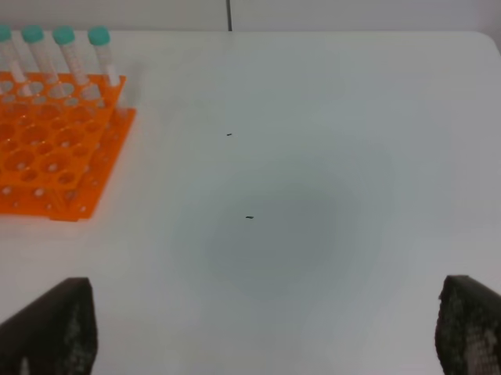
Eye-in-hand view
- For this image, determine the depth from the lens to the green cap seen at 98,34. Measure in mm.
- 496mm.
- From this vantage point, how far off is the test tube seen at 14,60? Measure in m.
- 0.502m.
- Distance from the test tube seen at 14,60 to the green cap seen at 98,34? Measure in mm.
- 94mm.
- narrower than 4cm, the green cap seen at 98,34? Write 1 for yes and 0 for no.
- 1
